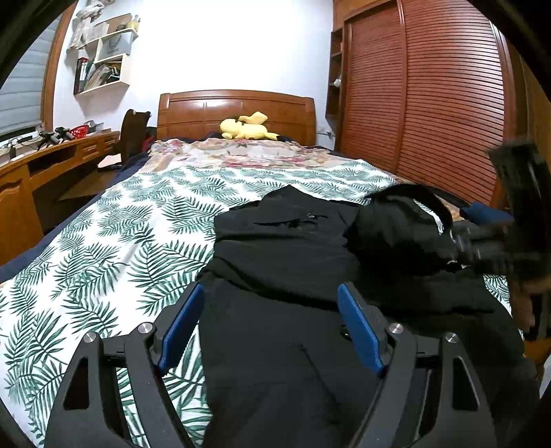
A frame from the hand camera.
- Please tell me the depth of the leaf-print bedspread at <103, 241> as seen from the camera.
(A) 0.172 meters
(B) 0.308 meters
(C) 0.096 meters
(D) 0.550 meters
- B
- closest to cam between the chair at <132, 133> and the wooden headboard at <237, 107>?
(A) the wooden headboard
(B) the chair
- B
- Determine whether the large black garment at <292, 262> or the slatted wardrobe at <430, 103> is closer to the camera.
(A) the slatted wardrobe
(B) the large black garment
- B
- I want to know how far the yellow plush toy at <246, 128> is from the camera.
(A) 0.937 meters
(B) 0.399 meters
(C) 1.435 meters
(D) 0.611 meters
- C
- For this image, determine the depth of the surface at <412, 113>.
(A) 0.567 meters
(B) 0.812 meters
- B
- i need the depth for the surface at <128, 189>
(A) 0.579 meters
(B) 0.306 meters
- A
- Please verify whether the lens is less than 0.7 meters from the surface at <356, 147>.
(A) Yes
(B) No
- B
